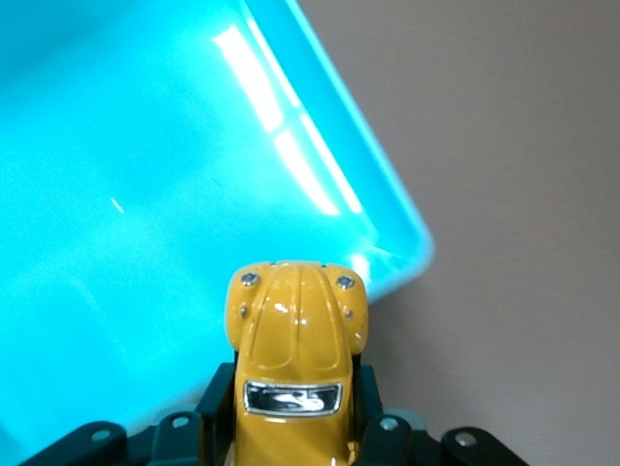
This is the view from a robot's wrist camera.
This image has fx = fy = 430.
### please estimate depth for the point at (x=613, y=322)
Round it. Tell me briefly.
30 cm, roughly.

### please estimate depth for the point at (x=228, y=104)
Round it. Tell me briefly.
30 cm, roughly.

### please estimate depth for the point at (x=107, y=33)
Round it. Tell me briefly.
30 cm, roughly.

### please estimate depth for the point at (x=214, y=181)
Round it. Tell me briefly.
30 cm, roughly.

